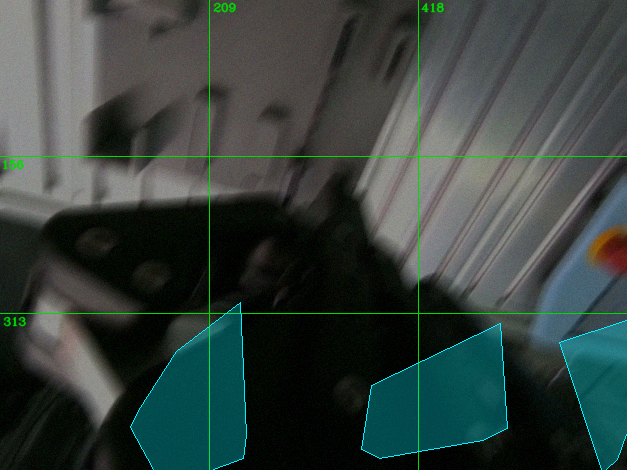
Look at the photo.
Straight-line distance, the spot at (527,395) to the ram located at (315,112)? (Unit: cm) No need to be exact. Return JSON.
{"estimate_cm": 23}
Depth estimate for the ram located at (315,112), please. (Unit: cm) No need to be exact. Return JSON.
{"estimate_cm": 28}
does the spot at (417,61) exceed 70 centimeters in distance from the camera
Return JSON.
{"estimate": false}
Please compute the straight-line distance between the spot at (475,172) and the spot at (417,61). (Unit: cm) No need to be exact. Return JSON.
{"estimate_cm": 10}
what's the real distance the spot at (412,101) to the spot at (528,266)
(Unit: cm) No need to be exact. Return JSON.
{"estimate_cm": 21}
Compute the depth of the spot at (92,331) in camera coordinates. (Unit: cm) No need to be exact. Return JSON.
{"estimate_cm": 7}
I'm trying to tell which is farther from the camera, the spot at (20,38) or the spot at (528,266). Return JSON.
{"estimate": "spot at (528,266)"}
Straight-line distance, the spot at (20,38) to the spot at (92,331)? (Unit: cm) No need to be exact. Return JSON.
{"estimate_cm": 30}
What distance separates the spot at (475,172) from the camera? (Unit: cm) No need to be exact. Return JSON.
{"estimate_cm": 32}
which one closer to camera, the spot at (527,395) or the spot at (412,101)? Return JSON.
{"estimate": "spot at (527,395)"}
